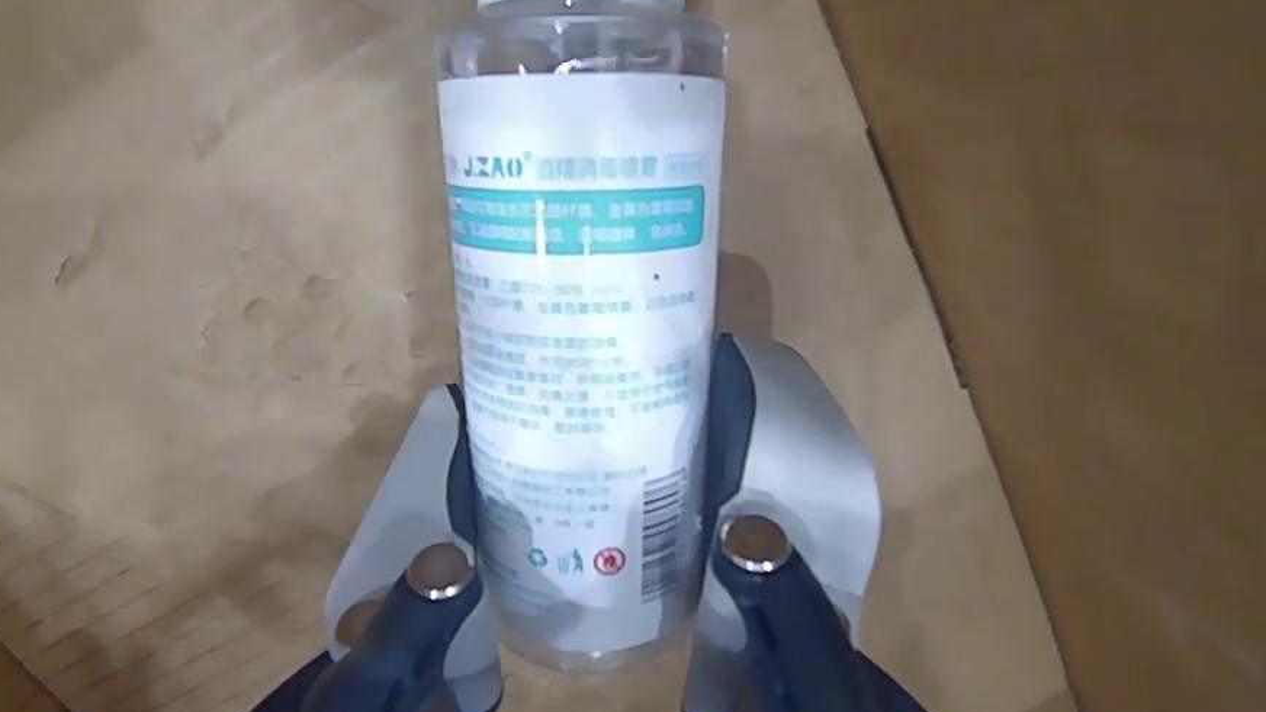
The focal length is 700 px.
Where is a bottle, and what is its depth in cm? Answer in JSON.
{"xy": [585, 86], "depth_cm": 8.2}
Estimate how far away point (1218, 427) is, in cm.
8.1
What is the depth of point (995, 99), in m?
0.089
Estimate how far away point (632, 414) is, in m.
0.100
